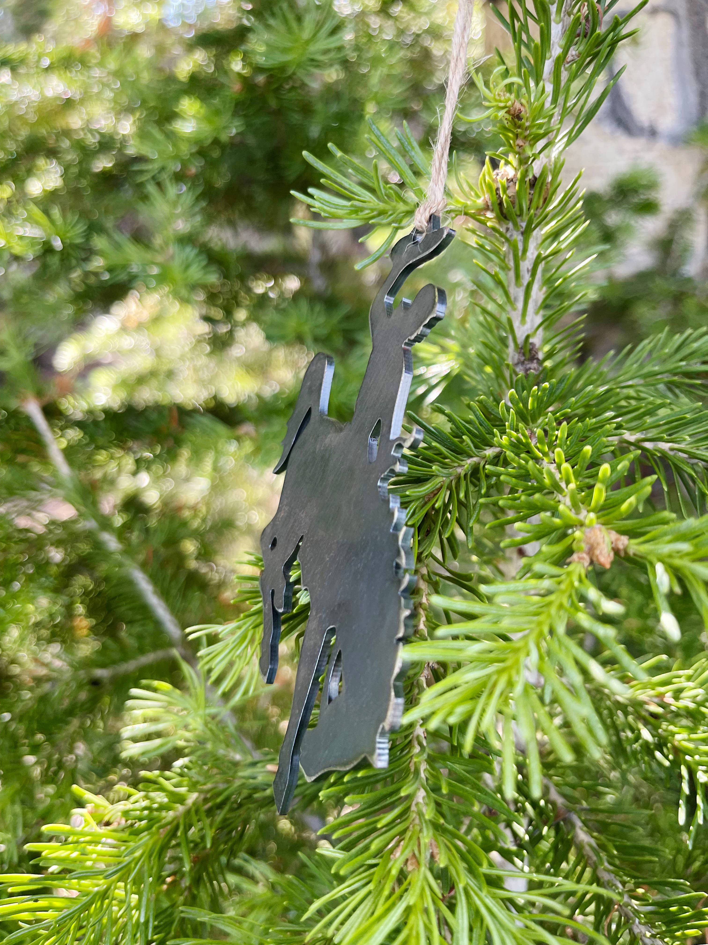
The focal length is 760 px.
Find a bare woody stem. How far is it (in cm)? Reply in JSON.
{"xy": [108, 537], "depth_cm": 25.2}
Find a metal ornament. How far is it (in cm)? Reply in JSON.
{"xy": [350, 539], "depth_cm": 13.2}
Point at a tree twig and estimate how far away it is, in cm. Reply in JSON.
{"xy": [128, 664], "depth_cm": 24.4}
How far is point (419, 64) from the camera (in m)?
0.281
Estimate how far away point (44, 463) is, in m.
0.261
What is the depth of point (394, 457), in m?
0.124
